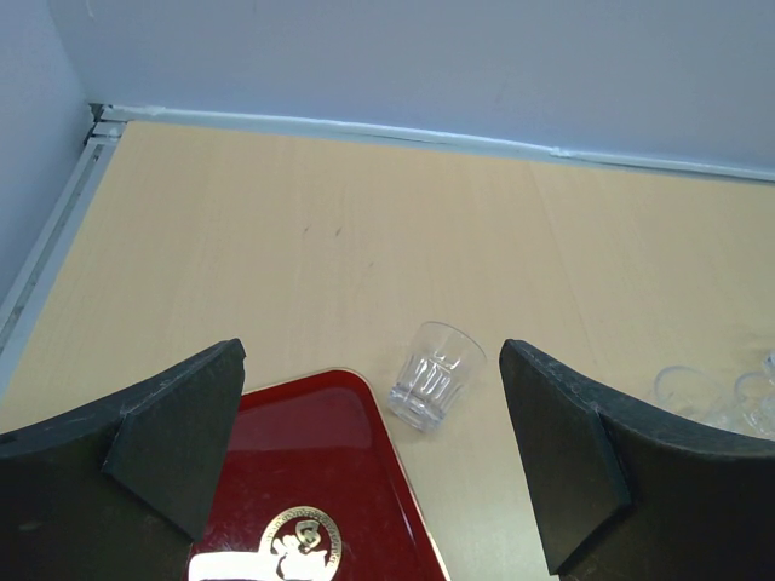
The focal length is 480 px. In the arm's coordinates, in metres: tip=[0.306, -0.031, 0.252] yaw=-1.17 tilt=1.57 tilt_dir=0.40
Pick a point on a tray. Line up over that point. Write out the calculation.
Tray: at (313, 505)
Where the gripper would land: (334, 529)
Error right in the picture ≈ -0.016 m
Error up in the picture ≈ 0.016 m
Picture right, in the arm's axes = (cos(yaw), sin(yaw)) = (cos(-1.17), sin(-1.17)) = (0.390, -0.921)
Picture up, in the arm's axes = (-sin(yaw), cos(yaw)) = (0.921, 0.390)
Move = error right · picture right + error up · picture up = -0.016 · (0.390, -0.921) + 0.016 · (0.921, 0.390) = (0.008, 0.021) m
Target = tip + move = (0.306, -0.031) + (0.008, 0.021) = (0.314, -0.010) m
Distance to move = √(0.008² + 0.021²) = 0.022 m
Lined up to begin with (within 0.02 m)? 0.022 ≥ 0.02, so no
